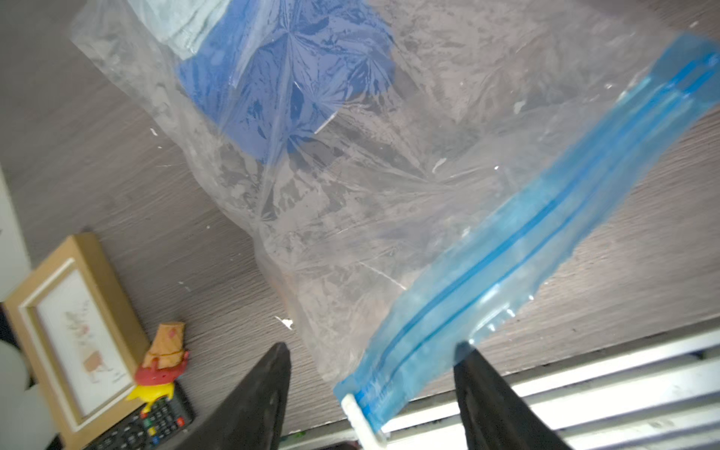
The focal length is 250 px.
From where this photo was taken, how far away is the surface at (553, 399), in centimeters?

20.6 centimeters

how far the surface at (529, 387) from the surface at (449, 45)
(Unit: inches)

10.9 inches

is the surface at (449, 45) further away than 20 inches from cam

no

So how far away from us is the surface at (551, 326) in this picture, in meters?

0.205 meters

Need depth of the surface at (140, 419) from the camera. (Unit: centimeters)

27.6 centimeters

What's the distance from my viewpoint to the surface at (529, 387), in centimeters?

20.9 centimeters

